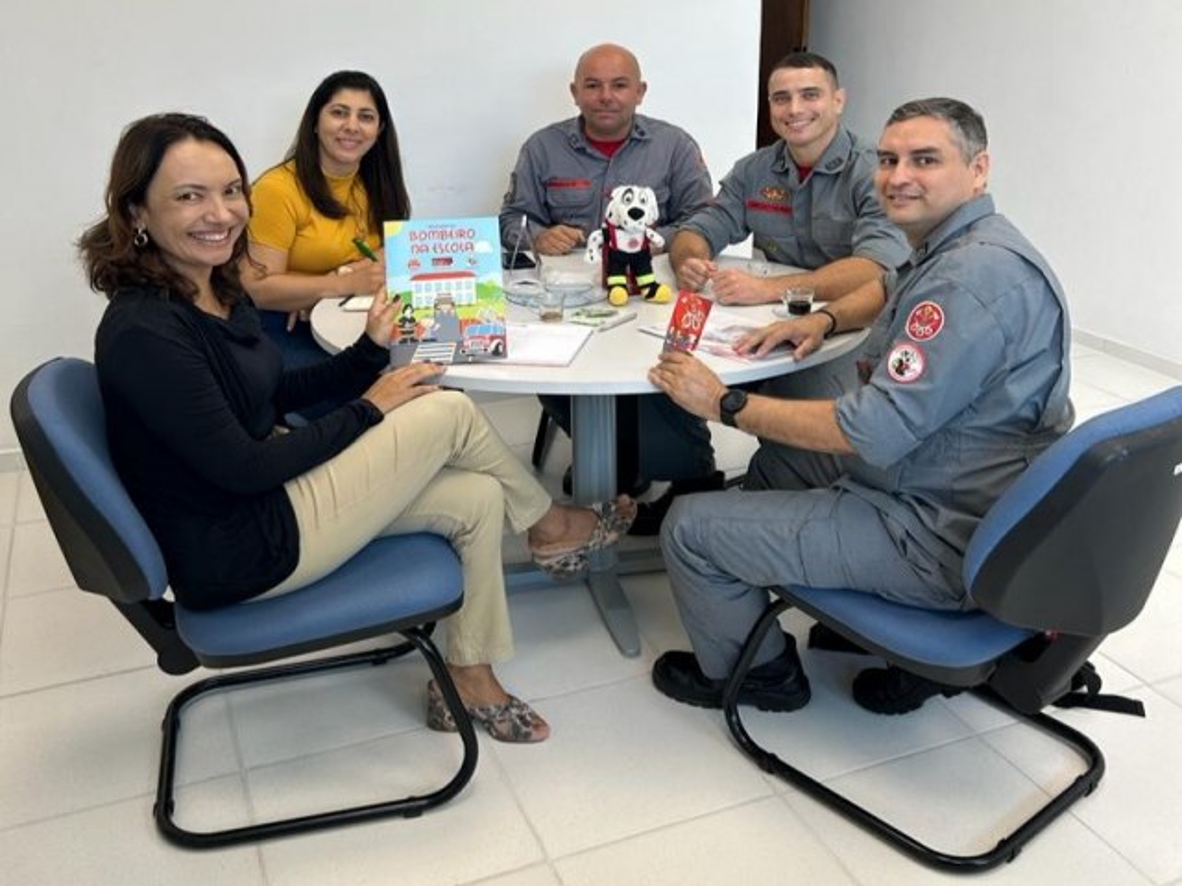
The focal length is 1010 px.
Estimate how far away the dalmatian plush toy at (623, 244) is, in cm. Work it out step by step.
Opposite edges: (613, 188), (626, 304)
Physical span ~ 26.5 cm
Apparent span = sqrt((626 - 613)**2 + (304 - 188)**2) = 117 px
Depth = focal length * physical span / apparent span = 1010 * 26.5 / 117 = 228.8 cm
